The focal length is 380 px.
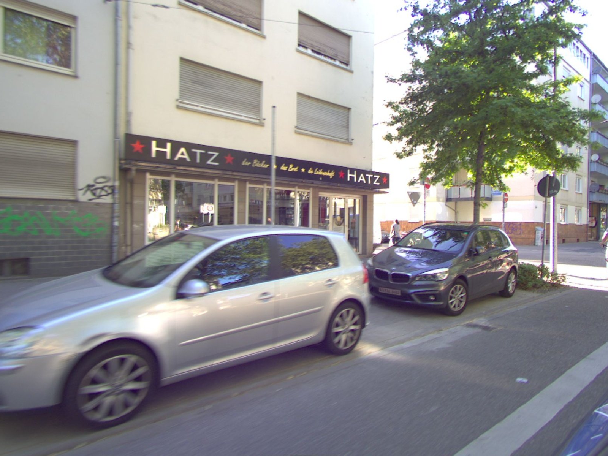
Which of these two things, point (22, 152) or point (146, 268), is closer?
point (146, 268)

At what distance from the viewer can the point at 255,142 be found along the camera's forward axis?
11.9 m

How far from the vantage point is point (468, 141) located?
1191cm

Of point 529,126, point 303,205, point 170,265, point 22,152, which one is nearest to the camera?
point 170,265

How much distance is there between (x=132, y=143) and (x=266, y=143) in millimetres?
4320

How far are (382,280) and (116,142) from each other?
23.2ft

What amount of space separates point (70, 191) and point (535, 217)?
1124 inches

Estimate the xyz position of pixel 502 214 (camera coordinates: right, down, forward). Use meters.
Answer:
(15.14, -0.99, 28.84)

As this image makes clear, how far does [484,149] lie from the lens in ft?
37.1

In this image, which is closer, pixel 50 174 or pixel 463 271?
pixel 463 271

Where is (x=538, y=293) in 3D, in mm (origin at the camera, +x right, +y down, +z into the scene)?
(5365, 1444, 8638)

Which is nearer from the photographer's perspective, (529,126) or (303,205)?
(529,126)

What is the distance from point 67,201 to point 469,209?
2917 centimetres

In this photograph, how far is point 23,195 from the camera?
8.19 metres

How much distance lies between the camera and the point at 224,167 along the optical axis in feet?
34.8

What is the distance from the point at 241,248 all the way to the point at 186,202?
12.4m

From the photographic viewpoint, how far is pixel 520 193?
27812 millimetres

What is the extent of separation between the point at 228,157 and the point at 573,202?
3293 centimetres

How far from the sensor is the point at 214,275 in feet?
16.0

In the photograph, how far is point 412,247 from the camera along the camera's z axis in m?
7.27

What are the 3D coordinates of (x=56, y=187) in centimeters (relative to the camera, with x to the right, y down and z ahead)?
(-570, -90, 869)

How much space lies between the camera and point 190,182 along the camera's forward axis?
38.8 ft

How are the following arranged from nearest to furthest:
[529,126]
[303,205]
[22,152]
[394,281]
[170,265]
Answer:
[170,265]
[394,281]
[22,152]
[529,126]
[303,205]
